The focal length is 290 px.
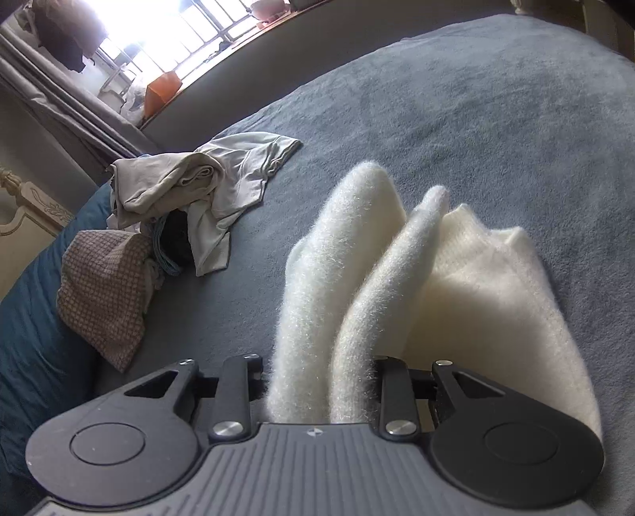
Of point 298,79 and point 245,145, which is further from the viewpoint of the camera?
point 298,79

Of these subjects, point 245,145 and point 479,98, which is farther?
point 245,145

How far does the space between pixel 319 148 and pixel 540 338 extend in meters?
0.462

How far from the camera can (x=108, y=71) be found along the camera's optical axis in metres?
1.434

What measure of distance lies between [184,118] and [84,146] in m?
0.578

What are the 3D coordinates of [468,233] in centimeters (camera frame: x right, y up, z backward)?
(14.7, 3.7, -25.8)

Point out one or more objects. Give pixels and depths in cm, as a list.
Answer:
- crumpled pale shirt [214,183]: 54.9 cm
- checked cloth [103,286]: 52.1 cm

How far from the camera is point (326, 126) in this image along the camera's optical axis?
0.537 metres

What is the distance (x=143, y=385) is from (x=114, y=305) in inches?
22.72

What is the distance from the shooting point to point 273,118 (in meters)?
0.685

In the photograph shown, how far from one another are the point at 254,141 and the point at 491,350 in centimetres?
62.4

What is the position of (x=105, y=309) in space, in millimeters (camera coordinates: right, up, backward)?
(-450, -80, -519)

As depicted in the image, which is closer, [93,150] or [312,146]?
[312,146]

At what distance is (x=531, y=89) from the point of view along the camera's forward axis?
1.055ft

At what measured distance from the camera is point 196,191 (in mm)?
533

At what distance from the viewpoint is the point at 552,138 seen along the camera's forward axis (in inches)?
10.72

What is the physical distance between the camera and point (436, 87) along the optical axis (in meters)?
0.433

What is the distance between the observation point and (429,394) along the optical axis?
8.6 centimetres
